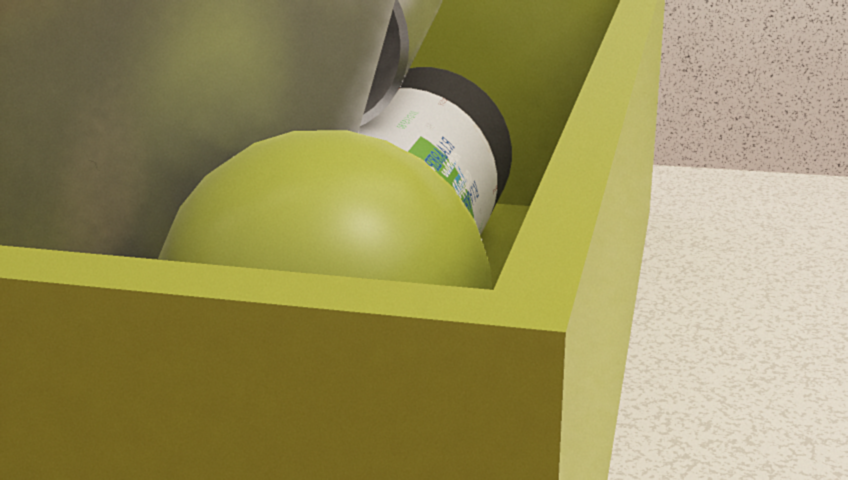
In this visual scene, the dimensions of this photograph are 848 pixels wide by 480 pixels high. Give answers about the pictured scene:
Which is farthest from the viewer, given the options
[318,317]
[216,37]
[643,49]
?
[643,49]

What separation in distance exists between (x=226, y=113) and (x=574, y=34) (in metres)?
0.30

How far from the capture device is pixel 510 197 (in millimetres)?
585

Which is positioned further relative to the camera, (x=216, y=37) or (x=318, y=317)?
(x=216, y=37)

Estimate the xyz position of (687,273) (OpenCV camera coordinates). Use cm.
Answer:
(11.2, 1.4, 51.3)

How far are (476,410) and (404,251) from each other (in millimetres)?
69

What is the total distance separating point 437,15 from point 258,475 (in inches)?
15.38

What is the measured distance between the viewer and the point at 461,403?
18.7cm

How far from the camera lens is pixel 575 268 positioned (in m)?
0.20

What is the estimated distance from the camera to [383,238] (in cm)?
24.9

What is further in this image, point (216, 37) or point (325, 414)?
point (216, 37)

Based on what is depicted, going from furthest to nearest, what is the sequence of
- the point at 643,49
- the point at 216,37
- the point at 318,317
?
the point at 643,49 → the point at 216,37 → the point at 318,317

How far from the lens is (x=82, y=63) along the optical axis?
10.23 inches

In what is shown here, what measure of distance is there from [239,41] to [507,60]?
0.30m

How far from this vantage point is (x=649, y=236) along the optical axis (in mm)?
555

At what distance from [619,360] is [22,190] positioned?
188 mm

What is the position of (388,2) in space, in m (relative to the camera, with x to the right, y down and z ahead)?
(-0.009, -0.062, 0.315)

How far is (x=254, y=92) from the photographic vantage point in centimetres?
28.3

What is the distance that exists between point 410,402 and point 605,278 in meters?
0.09

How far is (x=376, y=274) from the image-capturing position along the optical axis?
0.808 feet

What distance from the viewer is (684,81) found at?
0.85 meters

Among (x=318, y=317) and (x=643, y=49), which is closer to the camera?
(x=318, y=317)

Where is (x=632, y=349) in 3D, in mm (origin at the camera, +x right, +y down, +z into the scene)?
(77, 40, 445)
